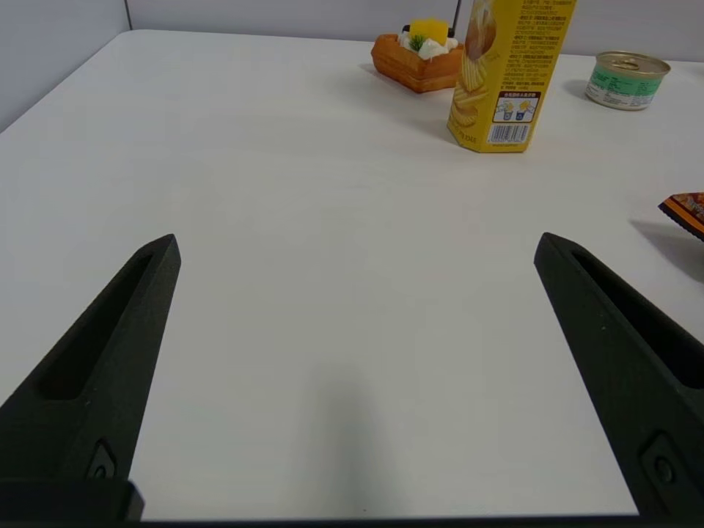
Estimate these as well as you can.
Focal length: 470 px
Question: Work out how far the tall yellow chip box located at column 504, row 74 is from the camera's viewpoint. A rough figure will do.
Answer: 35cm

Question: For this image, is the camera closer to the triangle bread located at column 414, row 61 or not, when compared with pixel column 294, row 315? Yes or no?
Answer: no

Question: Which one is farther, camera-wise: pixel column 140, row 276 or pixel column 435, row 353?
Answer: pixel column 435, row 353

Question: How much more depth does pixel column 448, row 145 have than pixel column 563, row 355? A rough figure will do.
Answer: 16cm

